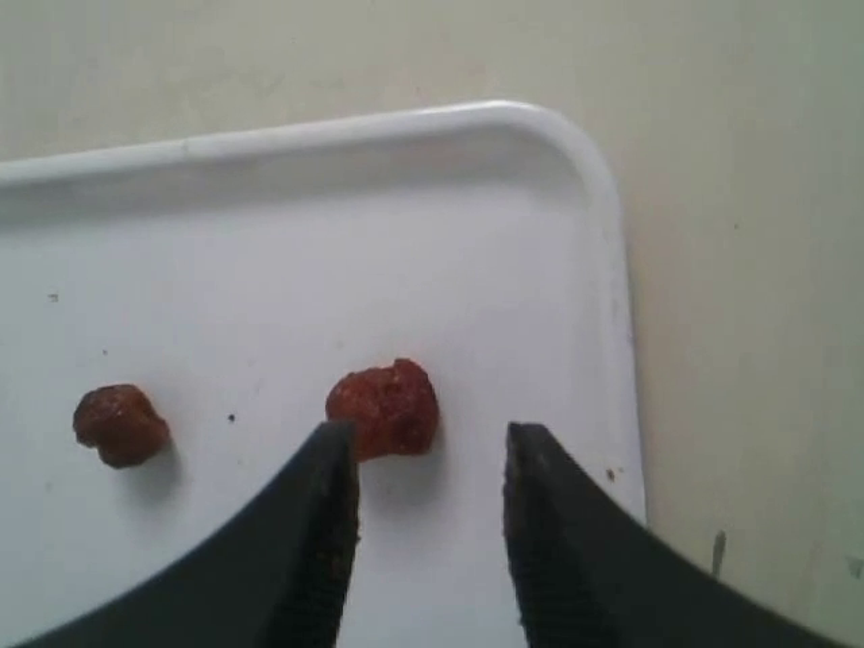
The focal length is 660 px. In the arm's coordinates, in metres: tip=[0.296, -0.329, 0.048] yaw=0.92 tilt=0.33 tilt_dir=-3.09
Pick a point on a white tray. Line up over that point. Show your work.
White tray: pixel (223, 273)
Spot straight below the gripper: (485, 385)
Gap right in the picture ≈ -0.078 m
Gap up in the picture ≈ 0.028 m
Picture right, in the arm's axes = (cos(yaw), sin(yaw)) = (cos(0.92), sin(0.92)) = (0.606, 0.796)
Picture up, in the arm's axes = (-sin(yaw), cos(yaw)) = (-0.796, 0.606)
Move = gap right × picture right + gap up × picture up = -0.078 × (0.606, 0.796) + 0.028 × (-0.796, 0.606) = (-0.070, -0.045) m
New position = tip + move = (0.296, -0.329) + (-0.070, -0.045) = (0.226, -0.374) m
Length of the move = √((-0.070)² + (-0.045)²) = 0.083 m
Lined up before moving (within 0.02 m)? 0.083 ≥ 0.02, so no
